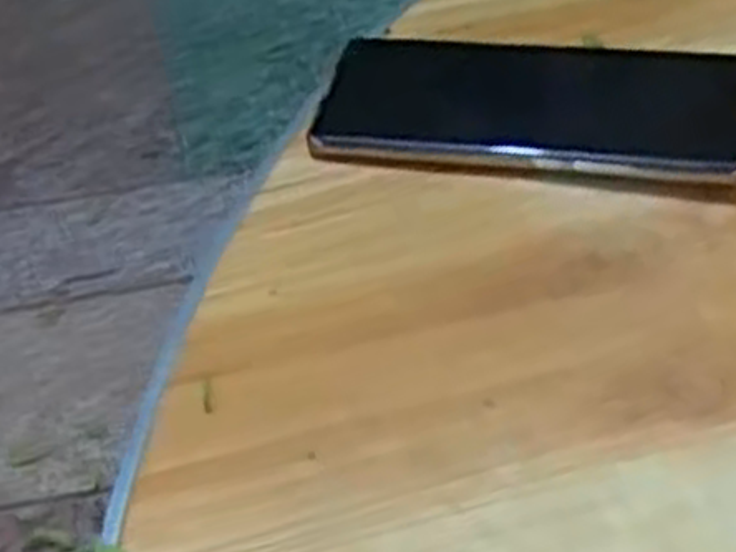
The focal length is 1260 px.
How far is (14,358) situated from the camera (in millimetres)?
1357

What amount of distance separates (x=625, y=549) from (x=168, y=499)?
0.135 meters

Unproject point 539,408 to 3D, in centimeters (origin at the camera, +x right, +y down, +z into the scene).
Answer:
(5.4, 4.2, 39.8)

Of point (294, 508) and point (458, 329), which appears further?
point (458, 329)

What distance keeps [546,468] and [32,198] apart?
48.14 inches

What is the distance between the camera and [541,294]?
1.408ft

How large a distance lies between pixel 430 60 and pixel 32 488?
887 mm

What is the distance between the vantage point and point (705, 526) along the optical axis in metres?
0.363

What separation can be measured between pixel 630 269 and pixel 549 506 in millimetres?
102

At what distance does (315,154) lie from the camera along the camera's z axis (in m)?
0.484

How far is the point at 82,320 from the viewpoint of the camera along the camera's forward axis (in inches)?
55.25

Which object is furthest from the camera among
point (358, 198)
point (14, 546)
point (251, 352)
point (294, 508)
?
point (14, 546)

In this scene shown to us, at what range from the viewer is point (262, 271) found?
1.467ft

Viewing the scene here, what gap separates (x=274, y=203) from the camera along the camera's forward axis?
18.71 inches

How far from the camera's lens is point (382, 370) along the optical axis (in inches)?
16.22

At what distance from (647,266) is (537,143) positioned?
62 mm

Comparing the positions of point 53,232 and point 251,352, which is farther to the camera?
point 53,232

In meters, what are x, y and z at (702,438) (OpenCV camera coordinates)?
(0.100, 0.049, 0.386)

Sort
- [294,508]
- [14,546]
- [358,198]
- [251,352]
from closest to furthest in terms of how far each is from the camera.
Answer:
[294,508]
[251,352]
[358,198]
[14,546]

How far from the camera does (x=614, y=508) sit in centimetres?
37.0

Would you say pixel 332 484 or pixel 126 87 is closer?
pixel 332 484

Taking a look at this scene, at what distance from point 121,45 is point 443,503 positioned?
1.312 metres

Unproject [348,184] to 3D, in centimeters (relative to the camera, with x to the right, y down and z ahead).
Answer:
(-0.7, -3.5, 47.8)
